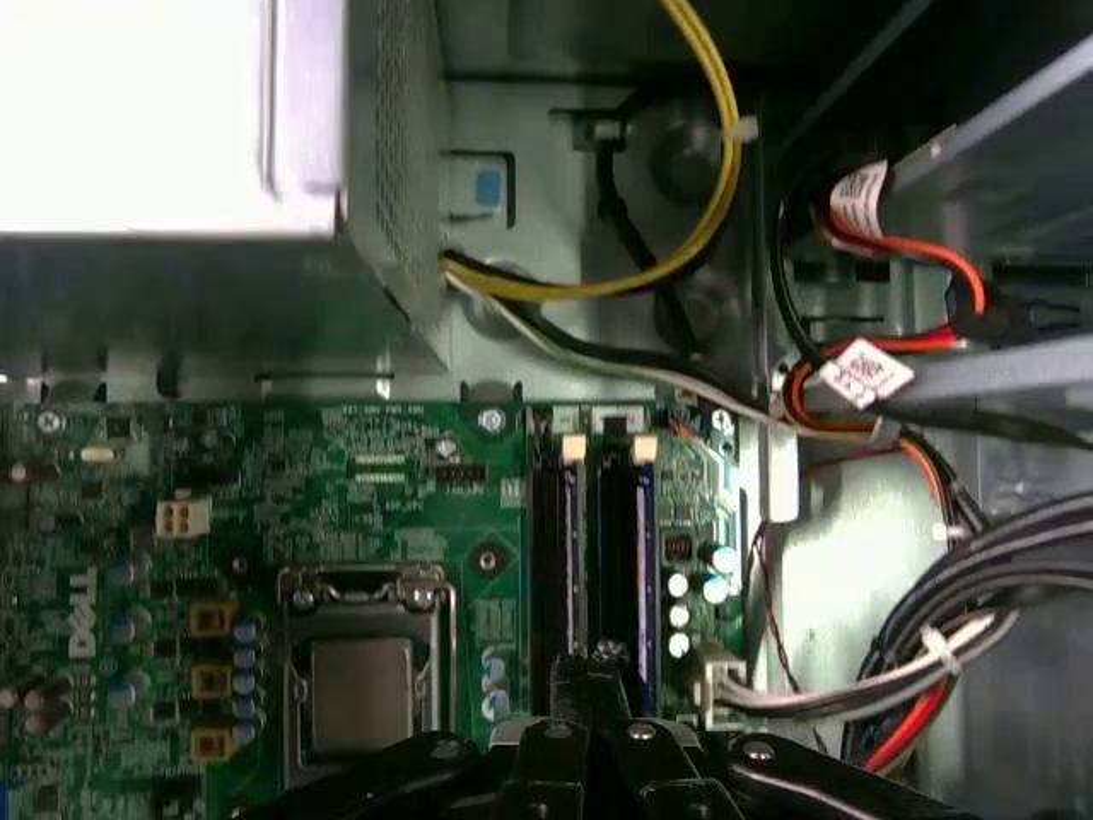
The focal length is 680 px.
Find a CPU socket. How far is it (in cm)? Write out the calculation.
Pixel: (369, 631)
Endpoints: (284, 677), (452, 672)
Size in pixels = sqrt((452 - 284)^2 + (677 - 672)^2) = 168 px
Actual size ≈ 4.9 cm
Depth = focal length * actual size / size in pixels = 680 * 4.9 / 168 = 19.8 cm
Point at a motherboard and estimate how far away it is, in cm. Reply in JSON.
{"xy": [257, 593], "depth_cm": 20.5}
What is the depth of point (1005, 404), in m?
0.157
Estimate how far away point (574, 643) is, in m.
0.203
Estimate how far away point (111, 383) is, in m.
0.211
